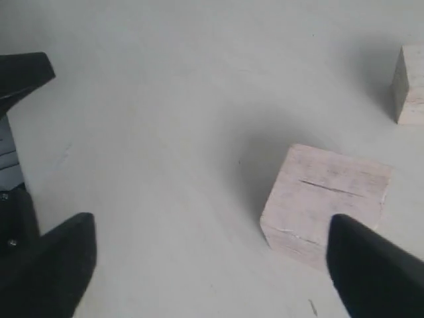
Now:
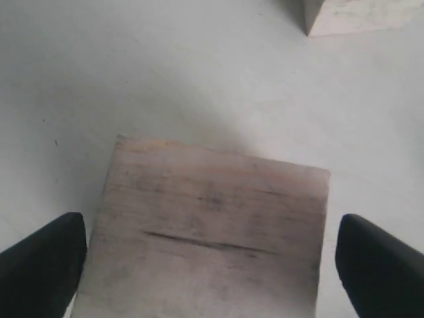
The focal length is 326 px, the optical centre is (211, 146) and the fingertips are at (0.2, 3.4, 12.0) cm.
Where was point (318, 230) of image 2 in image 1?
[384, 189]
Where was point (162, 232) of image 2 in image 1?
[308, 181]
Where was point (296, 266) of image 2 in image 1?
[371, 202]
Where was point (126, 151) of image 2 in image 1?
[294, 149]
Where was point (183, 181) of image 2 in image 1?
[320, 163]
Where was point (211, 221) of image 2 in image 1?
[332, 180]
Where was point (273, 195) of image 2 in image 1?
[363, 173]
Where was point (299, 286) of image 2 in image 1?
[372, 210]
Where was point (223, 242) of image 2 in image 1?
[336, 188]
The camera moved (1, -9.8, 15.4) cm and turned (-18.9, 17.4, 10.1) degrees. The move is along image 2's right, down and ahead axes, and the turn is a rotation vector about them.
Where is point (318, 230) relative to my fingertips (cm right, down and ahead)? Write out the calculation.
Match in image 1: (384, 189)
Lens distortion: small
Without the rotation = (384, 189) rotated by (18.9, -17.4, -10.1) degrees = (269, 61)
Parallax in y = 61 - 230 = -169 px
Pixels from centre = 61 - 146 = -85 px
Depth = (focal length * move down - pixels from centre * move ahead) / parallax = (326 * (-9.8) - (-85) * 15.4) / (-169) = (-3194.8 - (-1309)) / (-169) = -1885.8 / (-169) = 11.2 cm
Right of the camera = (x - centre x) * depth / focal length = (318 - 211) * 11.2 / 326 = 3.7 cm
Down from the camera = (y - centre y) * depth / focal length = (230 - 146) * 11.2 / 326 = 2.9 cm
Offset = (right, down, depth) - fingertips = (3.7, 2.9, 11.2) - (0.2, 3.4, 12.0) = (3.5, -0.5, -0.8) cm
Would the fingertips close on that exact spot? maybe
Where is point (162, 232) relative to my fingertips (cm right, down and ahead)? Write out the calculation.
Match in image 1: (308, 181)
Lens distortion: small
Without the rotation = (308, 181) rotated by (18.9, -17.4, -10.1) degrees = (202, 64)
Parallax in y = 64 - 232 = -168 px
Pixels from centre = 64 - 146 = -82 px
Depth = (focal length * move down - pixels from centre * move ahead) / parallax = (326 * (-9.8) - (-82) * 15.4) / (-168) = (-3194.8 - (-1262.8)) / (-168) = -1932 / (-168) = 11.5 cm
Right of the camera = (x - centre x) * depth / focal length = (162 - 211) * 11.5 / 326 = -1.7 cm
Down from the camera = (y - centre y) * depth / focal length = (232 - 146) * 11.5 / 326 = 3.0 cm
Offset = (right, down, depth) - fingertips = (-1.7, 3.0, 11.5) - (0.2, 3.4, 12.0) = (-1.9, -0.4, -0.5) cm
Would the fingertips close on that exact spot? yes
